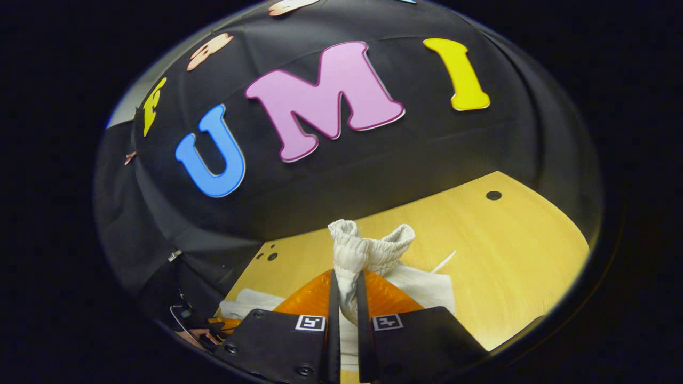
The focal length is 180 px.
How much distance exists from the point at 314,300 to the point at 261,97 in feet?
1.45

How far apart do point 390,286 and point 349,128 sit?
0.37 meters

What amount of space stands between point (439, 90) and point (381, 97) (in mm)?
159

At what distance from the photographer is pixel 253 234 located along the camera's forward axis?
0.63 metres

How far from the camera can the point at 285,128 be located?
363 millimetres

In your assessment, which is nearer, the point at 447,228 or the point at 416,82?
the point at 416,82

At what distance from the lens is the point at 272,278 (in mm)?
465

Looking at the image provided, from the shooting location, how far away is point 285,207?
1.734ft

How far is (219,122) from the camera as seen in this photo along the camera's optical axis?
337 millimetres

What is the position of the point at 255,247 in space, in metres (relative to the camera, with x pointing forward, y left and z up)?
(0.685, 0.402, -0.268)

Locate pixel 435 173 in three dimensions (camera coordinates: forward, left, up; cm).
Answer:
(44.9, -27.3, 7.9)

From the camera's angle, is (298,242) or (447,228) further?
(298,242)

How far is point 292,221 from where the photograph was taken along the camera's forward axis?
0.57m

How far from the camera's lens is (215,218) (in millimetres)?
537

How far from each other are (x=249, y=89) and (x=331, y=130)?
0.25 m

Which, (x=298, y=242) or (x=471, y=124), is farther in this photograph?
(x=298, y=242)

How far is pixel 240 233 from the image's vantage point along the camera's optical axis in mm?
600
